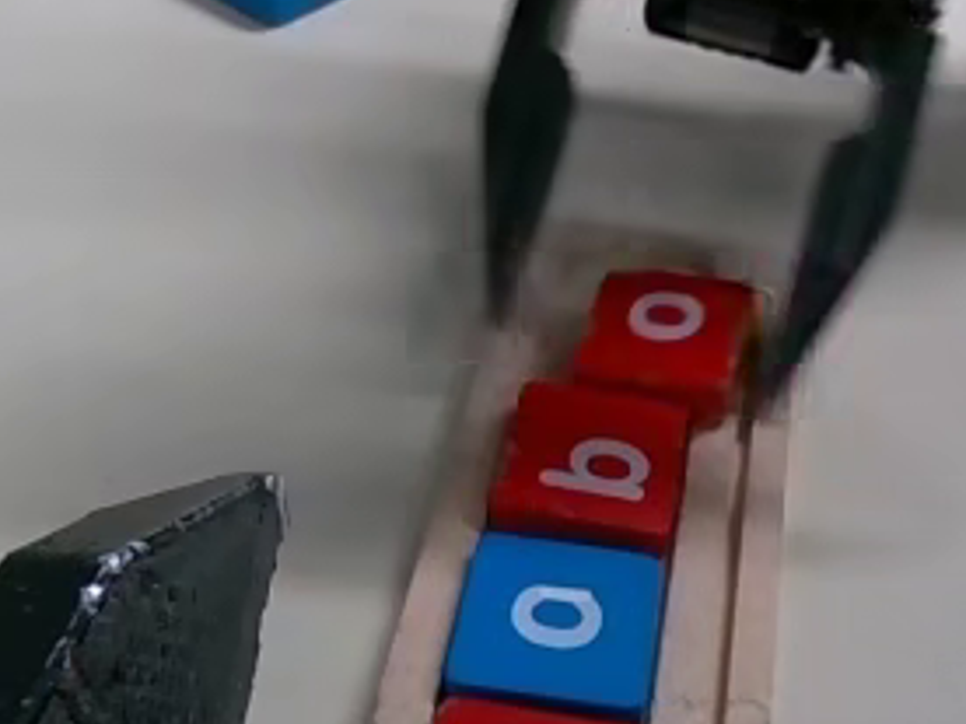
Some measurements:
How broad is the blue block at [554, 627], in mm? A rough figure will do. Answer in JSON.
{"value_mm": 33}
